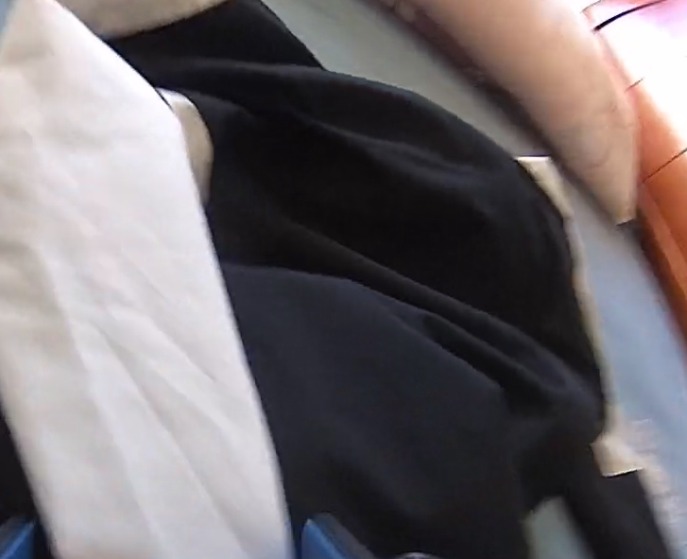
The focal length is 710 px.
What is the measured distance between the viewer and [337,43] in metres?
0.694

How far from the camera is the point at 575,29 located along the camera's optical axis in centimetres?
106.2

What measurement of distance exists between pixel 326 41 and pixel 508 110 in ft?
1.586

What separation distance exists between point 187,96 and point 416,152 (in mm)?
105

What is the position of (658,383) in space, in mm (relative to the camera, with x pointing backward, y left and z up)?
(-856, -426, -124)

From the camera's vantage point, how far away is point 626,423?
0.689m

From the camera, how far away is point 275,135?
30.6 centimetres

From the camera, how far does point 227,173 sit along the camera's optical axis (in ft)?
0.980

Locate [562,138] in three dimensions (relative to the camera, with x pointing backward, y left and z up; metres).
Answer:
(-1.058, -0.354, 0.224)

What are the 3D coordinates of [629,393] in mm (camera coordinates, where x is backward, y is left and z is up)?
(-747, -334, -119)

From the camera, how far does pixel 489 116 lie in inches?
37.94

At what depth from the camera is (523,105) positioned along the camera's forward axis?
1035 mm

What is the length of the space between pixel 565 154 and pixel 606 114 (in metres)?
0.105

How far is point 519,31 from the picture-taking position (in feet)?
3.128

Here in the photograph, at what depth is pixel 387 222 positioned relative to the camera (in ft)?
1.007
